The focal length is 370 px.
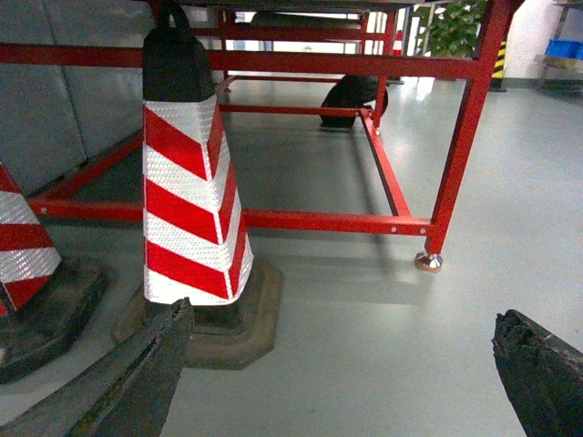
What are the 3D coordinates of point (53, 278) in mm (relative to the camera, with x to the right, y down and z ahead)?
(-606, 129, 886)

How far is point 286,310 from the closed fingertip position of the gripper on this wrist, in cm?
84.0

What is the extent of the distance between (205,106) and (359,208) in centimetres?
88.0

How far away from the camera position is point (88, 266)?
959 millimetres

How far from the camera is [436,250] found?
3.491 feet

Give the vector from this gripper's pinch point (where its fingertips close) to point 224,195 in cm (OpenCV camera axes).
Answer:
(-15.9, -8.6, 63.4)

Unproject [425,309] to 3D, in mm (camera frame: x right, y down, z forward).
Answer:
(333, 217, 940)

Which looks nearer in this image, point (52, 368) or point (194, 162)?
point (194, 162)

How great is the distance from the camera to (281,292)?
975 millimetres

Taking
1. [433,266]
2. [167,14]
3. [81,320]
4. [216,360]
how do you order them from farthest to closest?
1. [433,266]
2. [81,320]
3. [216,360]
4. [167,14]

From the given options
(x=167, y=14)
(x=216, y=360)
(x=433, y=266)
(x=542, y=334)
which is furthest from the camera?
(x=433, y=266)

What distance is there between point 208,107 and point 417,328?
0.690 metres

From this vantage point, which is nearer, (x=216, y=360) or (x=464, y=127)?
(x=216, y=360)

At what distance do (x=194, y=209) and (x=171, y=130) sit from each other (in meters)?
0.151

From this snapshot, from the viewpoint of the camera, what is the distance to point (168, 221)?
706 mm

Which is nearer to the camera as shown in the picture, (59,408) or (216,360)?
(59,408)

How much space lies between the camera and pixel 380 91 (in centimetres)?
215.9

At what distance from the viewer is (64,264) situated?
944mm

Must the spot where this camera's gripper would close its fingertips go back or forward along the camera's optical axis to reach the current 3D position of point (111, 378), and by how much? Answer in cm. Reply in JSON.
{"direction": "back", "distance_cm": 3.4}

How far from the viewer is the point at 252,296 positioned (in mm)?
901

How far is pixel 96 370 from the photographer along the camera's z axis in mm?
70

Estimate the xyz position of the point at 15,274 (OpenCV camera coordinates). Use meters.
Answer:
(-0.588, 0.101, 0.743)

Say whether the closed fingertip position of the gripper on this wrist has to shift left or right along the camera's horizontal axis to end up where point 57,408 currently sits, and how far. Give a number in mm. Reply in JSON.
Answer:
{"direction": "left", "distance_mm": 50}

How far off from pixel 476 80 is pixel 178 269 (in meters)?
0.776

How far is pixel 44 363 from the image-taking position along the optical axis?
0.750 m

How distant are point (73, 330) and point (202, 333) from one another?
0.947 feet

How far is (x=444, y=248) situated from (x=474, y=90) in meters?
0.536
